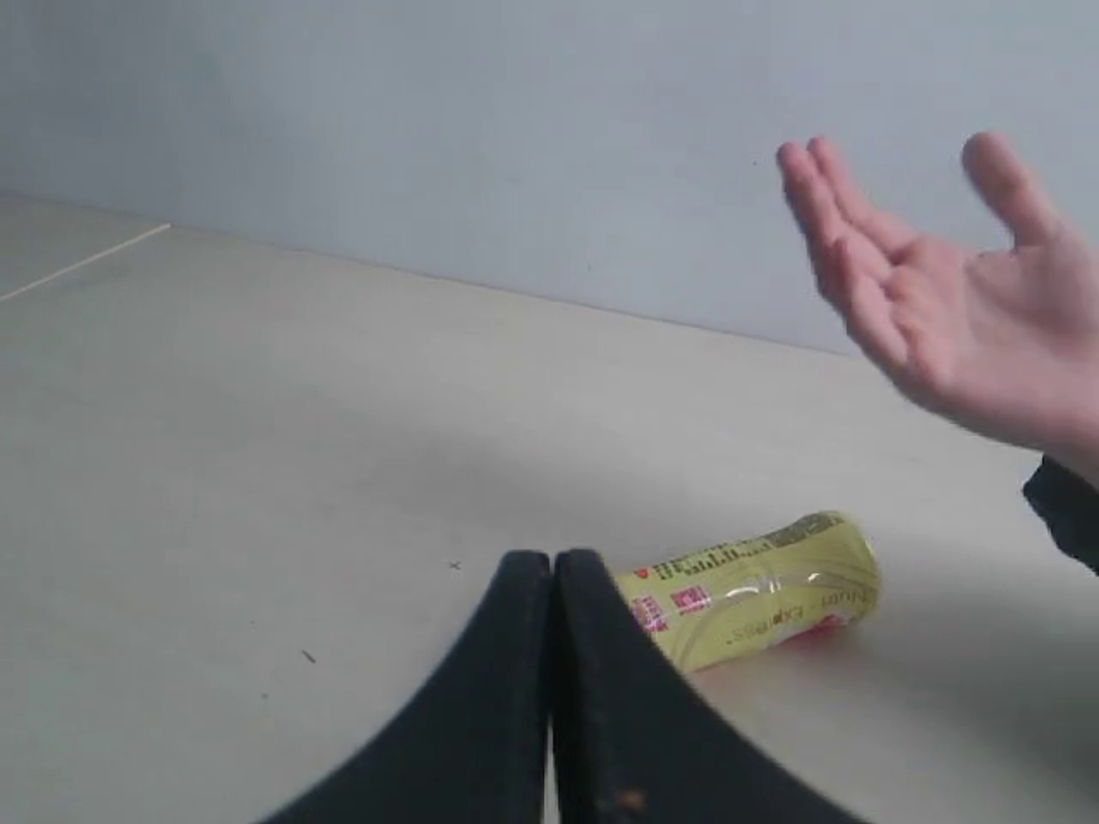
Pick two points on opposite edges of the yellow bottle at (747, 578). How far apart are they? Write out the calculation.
Real size ≈ 5.8 cm
Opposite edges: (736, 541), (768, 646)
Apparent size = sqrt((768 - 736)^2 + (646 - 541)^2) = 110 px
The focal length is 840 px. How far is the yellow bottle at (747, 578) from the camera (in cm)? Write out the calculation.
Depth = focal length * real size / apparent size = 840 * 5.8 / 110 = 44.3 cm
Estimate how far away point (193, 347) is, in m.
0.829
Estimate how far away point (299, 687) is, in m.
0.485
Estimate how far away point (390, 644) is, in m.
0.508
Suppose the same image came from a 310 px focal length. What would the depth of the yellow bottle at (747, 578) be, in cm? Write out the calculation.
Depth = focal length * real size / apparent size = 310 * 5.8 / 110 = 16.3 cm
